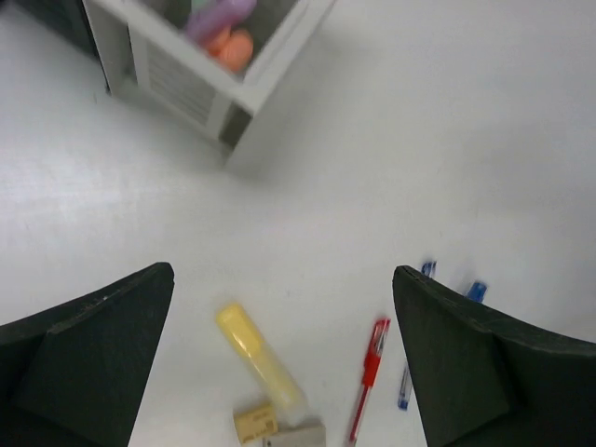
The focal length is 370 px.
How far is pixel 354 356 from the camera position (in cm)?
34.3

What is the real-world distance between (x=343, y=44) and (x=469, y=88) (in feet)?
0.550

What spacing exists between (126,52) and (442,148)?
324 mm

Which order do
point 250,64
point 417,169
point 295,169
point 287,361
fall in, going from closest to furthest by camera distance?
point 250,64 < point 287,361 < point 295,169 < point 417,169

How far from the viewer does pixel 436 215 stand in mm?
392

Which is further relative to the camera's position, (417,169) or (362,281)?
(417,169)

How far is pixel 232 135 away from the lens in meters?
0.301

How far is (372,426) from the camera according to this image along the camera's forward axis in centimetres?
34.0

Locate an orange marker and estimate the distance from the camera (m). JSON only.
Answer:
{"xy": [235, 47], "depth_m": 0.202}

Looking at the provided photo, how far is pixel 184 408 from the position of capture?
0.289 metres

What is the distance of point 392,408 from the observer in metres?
0.349

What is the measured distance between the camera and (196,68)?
7.69 inches

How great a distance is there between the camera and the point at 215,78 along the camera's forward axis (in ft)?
0.648

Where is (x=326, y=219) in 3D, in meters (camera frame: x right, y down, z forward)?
(0.031, -0.009, 0.350)

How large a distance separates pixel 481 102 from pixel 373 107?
0.152 metres

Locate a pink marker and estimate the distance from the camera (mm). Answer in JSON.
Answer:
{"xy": [222, 17], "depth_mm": 200}

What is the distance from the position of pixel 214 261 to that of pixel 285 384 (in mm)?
122

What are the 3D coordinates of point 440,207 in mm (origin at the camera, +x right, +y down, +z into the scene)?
(160, -24, 395)

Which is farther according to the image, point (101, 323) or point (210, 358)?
point (210, 358)
